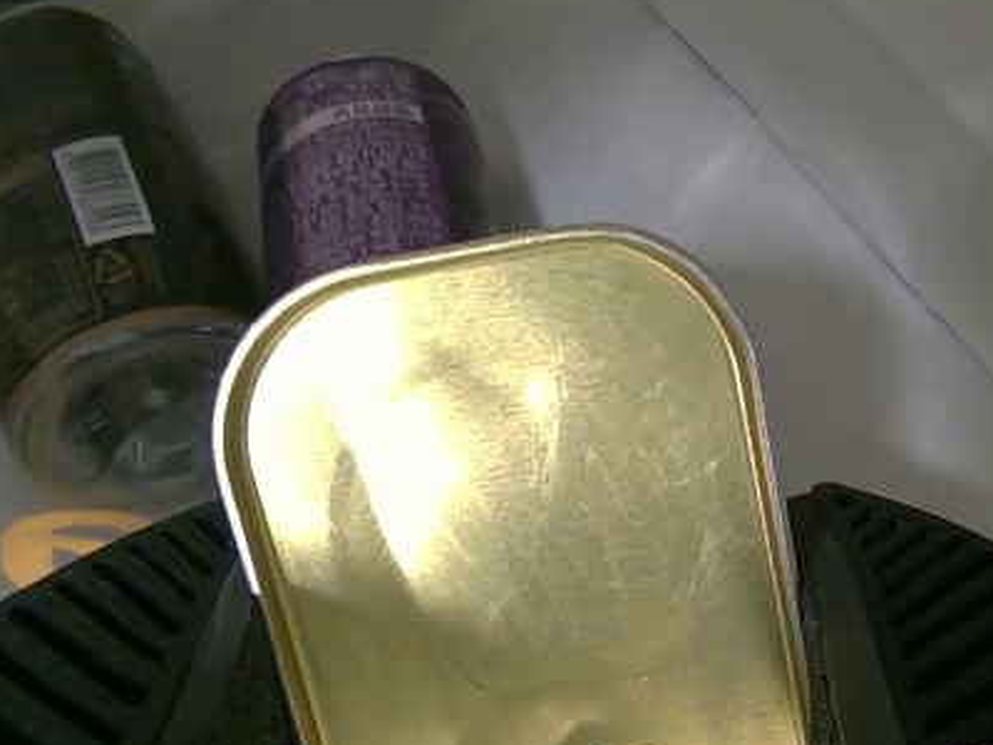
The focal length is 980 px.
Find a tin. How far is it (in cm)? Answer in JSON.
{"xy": [530, 490], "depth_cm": 9.7}
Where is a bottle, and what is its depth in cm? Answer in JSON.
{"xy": [73, 222], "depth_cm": 21.7}
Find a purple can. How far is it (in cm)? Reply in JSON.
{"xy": [371, 165], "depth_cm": 21.7}
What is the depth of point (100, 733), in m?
0.078
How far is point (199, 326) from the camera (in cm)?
20.7
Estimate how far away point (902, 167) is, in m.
0.259
